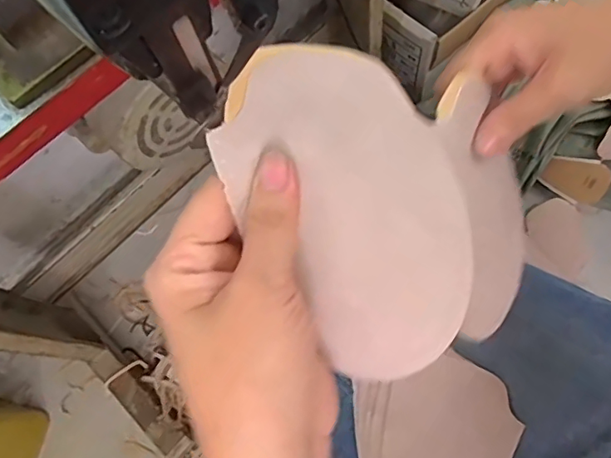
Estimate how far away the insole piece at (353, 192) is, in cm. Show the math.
Opposite edges: (257, 52), (449, 345)
Physical size ≈ 14.6 cm
Size in pixels = √((449 − 257)² + (345 − 52)²) = 350 px
Focal length ≈ 530 px
Depth = focal length × physical size ÷ size in pixels = 530 × 14.6 ÷ 350 = 22.1 cm
